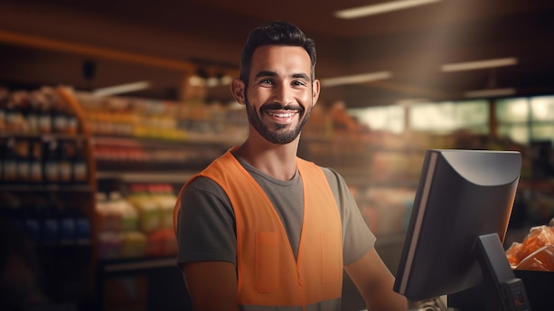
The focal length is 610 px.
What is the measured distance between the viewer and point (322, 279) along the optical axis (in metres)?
1.76

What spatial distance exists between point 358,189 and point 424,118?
944cm

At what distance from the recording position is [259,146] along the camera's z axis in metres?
1.73

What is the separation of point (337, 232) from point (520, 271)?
0.55 meters

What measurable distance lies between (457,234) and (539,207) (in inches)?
252

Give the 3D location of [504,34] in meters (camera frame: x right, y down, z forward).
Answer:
(3.31, -1.76, 8.82)

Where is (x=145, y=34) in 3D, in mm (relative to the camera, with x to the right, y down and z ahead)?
(-1729, -1581, 7926)

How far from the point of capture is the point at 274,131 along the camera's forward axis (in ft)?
5.54

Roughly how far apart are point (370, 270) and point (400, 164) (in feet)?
16.7

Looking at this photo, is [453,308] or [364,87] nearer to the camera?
[453,308]

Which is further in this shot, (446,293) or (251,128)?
(251,128)

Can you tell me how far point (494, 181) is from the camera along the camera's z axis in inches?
50.4

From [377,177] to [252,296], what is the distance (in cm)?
502

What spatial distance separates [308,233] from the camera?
174 centimetres

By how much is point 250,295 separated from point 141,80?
1140cm

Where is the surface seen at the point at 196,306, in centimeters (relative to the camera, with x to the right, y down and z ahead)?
(-20, 38, 151)

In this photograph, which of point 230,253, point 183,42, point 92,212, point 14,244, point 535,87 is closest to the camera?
point 230,253

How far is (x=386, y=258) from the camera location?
567cm

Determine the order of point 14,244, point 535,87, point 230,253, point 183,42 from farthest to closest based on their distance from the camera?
1. point 535,87
2. point 183,42
3. point 14,244
4. point 230,253

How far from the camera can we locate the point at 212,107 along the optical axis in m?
5.67

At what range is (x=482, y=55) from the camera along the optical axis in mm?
9613

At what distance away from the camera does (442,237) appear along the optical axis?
4.00ft

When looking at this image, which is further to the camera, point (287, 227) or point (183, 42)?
point (183, 42)
